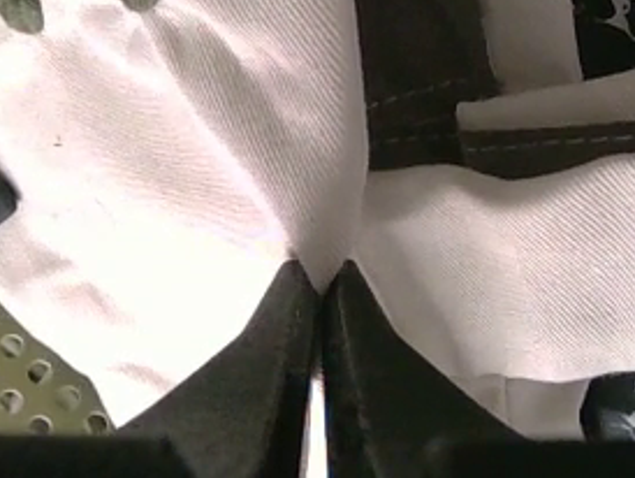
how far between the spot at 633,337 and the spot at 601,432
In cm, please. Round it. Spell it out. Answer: Nine centimetres
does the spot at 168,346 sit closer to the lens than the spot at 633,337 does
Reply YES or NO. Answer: NO
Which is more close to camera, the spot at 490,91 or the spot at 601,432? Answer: The spot at 490,91
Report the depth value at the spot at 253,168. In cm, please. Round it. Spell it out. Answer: Fourteen centimetres
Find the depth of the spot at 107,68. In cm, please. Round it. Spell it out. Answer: Fifteen centimetres
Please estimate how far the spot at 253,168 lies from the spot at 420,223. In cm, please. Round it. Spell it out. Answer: Three centimetres
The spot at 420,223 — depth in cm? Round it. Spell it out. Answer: Fifteen centimetres
